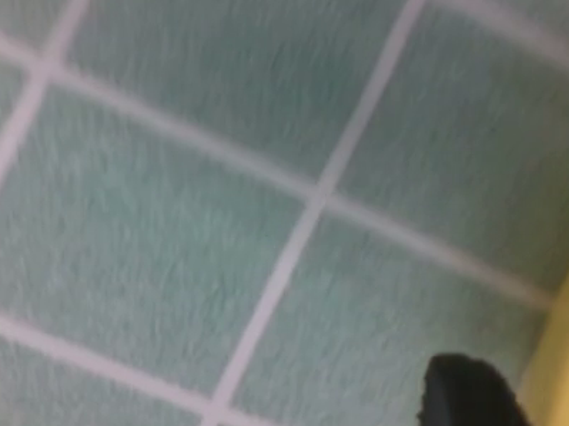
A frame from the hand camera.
Q1. From where this photo was taken, how far away is pixel column 274, row 294?
[A] 146 millimeters
[B] 545 millimeters
[C] 282 millimeters
[D] 75 millimeters
A1. [A]

Q2. what's the real distance pixel column 103, row 366 to pixel column 213, row 247
[A] 27 millimeters
[B] 45 millimeters
A2. [A]

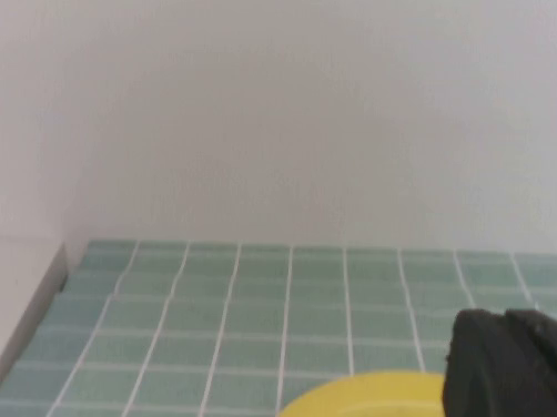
Q3. From where this photo was taken, how far away is pixel column 83, row 292?
[A] 378 millimeters
[B] 532 millimeters
[C] 191 millimeters
[D] 269 millimeters
A3. [B]

Q4. what's the real distance pixel column 151, row 144 to pixel column 83, row 292
[A] 207 millimeters
[B] 83 millimeters
[C] 131 millimeters
[D] 326 millimeters
A4. [C]

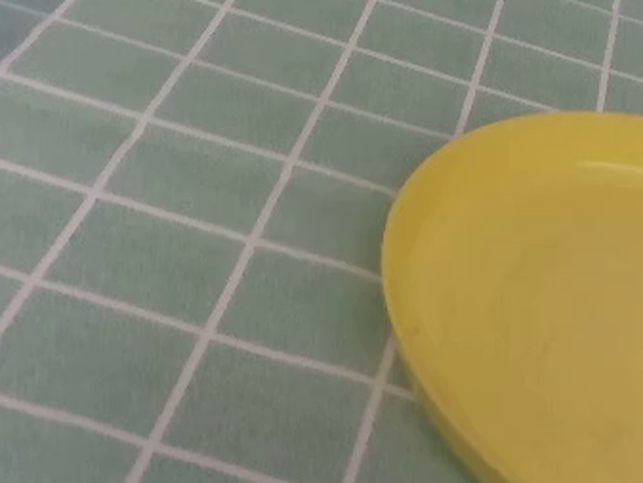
Q5. From where this photo was taken, how far away is pixel column 586, row 153?
[A] 441 millimeters
[B] 892 millimeters
A5. [A]

Q6. what's the real distance pixel column 367, row 436 to pixel column 226, row 12
[A] 430 millimeters
[B] 231 millimeters
[C] 124 millimeters
[D] 802 millimeters
A6. [B]

